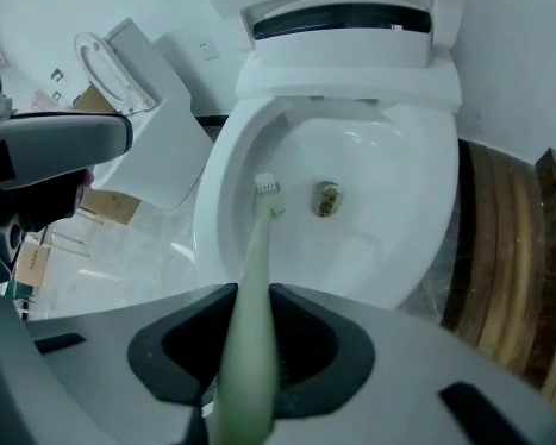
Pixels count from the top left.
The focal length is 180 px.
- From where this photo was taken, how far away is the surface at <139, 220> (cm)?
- 91.3 centimetres.
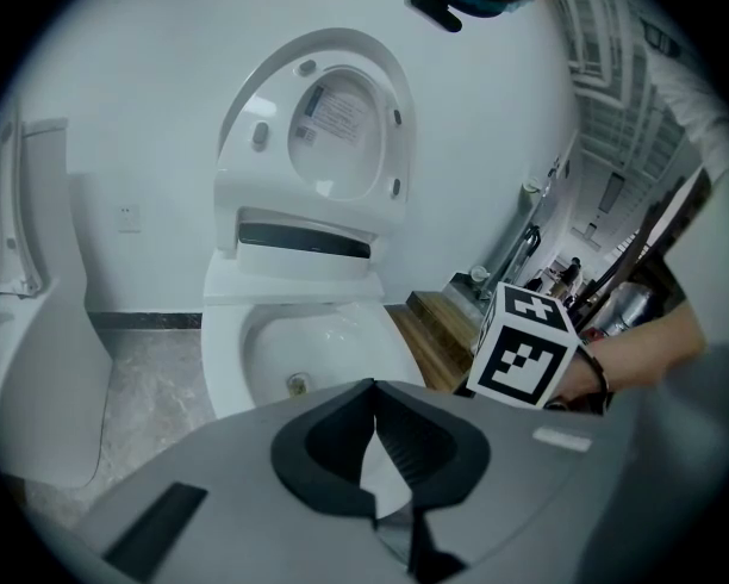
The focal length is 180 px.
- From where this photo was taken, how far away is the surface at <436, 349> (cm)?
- 93.1 centimetres.
